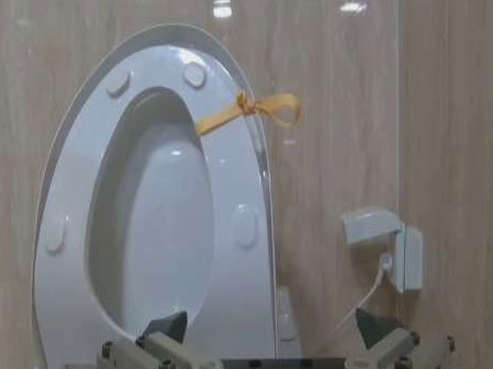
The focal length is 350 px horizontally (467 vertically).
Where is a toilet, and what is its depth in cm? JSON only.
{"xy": [153, 218], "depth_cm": 60.8}
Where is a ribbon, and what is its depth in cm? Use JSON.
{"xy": [206, 124], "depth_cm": 54.9}
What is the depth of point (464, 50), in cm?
52.4
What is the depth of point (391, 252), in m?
0.752
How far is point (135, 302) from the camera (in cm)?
59.0
